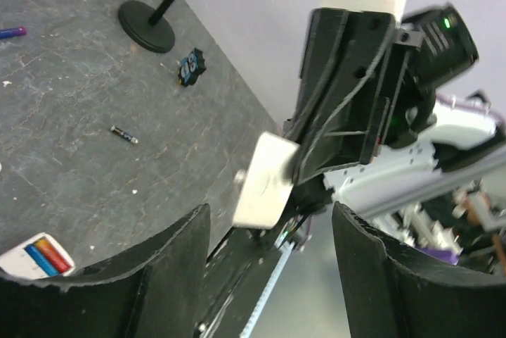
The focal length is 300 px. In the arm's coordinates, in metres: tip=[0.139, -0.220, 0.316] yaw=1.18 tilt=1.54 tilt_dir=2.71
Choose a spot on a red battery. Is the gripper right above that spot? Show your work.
Red battery: pixel (56, 258)
Spot straight below the gripper: (255, 217)
Gap right in the image ≈ -0.041 m
Gap up in the image ≈ 0.047 m (measured parallel to the ground, though from here the point appears below the landing spot)
Image right, in the arm's axes = (cos(yaw), sin(yaw)) = (cos(1.18), sin(1.18)) = (0.381, 0.925)
Image up, in the arm's axes = (-sin(yaw), cos(yaw)) = (-0.925, 0.381)
Move = gap right × image right + gap up × image up = -0.041 × (0.381, 0.925) + 0.047 × (-0.925, 0.381) = (-0.059, -0.020) m
New position = tip + move = (0.139, -0.220) + (-0.059, -0.020) = (0.080, -0.240) m
Distance to move = √((-0.059)² + (-0.020)²) = 0.062 m
Lined up (within 0.02 m)? 0.062 ≥ 0.02, so no
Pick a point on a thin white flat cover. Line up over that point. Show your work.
Thin white flat cover: pixel (265, 179)
Spot straight below the gripper: (255, 217)
Gap right in the image ≈ -0.004 m
Gap up in the image ≈ 0.016 m
Image right, in the arm's axes = (cos(yaw), sin(yaw)) = (cos(1.18), sin(1.18)) = (0.381, 0.925)
Image up, in the arm's axes = (-sin(yaw), cos(yaw)) = (-0.925, 0.381)
Move = gap right × image right + gap up × image up = -0.004 × (0.381, 0.925) + 0.016 × (-0.925, 0.381) = (-0.016, 0.002) m
New position = tip + move = (0.139, -0.220) + (-0.016, 0.002) = (0.123, -0.218) m
Distance to move = √((-0.016)² + 0.002²) = 0.016 m
Lined up before the move (within 0.02 m)? 0.016 < 0.02, so yes
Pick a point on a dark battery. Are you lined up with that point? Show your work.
Dark battery: pixel (124, 134)
Spot straight below the gripper: (255, 217)
Gap right in the image ≈ -0.022 m
Gap up in the image ≈ 0.247 m
Image right, in the arm's axes = (cos(yaw), sin(yaw)) = (cos(1.18), sin(1.18)) = (0.381, 0.925)
Image up, in the arm's axes = (-sin(yaw), cos(yaw)) = (-0.925, 0.381)
Move = gap right × image right + gap up × image up = -0.022 × (0.381, 0.925) + 0.247 × (-0.925, 0.381) = (-0.237, 0.074) m
New position = tip + move = (0.139, -0.220) + (-0.237, 0.074) = (-0.098, -0.146) m
Distance to move = √((-0.237)² + 0.074²) = 0.248 m
Lined up (within 0.02 m)? 0.248 ≥ 0.02, so no
